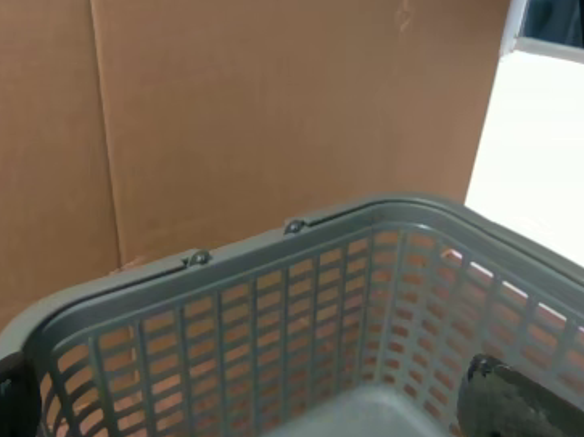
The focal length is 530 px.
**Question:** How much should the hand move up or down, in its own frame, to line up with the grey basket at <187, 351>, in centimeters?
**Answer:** down: 23.2 cm

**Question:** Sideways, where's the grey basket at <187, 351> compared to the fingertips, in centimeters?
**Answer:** left: 4.9 cm

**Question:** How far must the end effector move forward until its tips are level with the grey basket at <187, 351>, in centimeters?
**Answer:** 26.2 cm

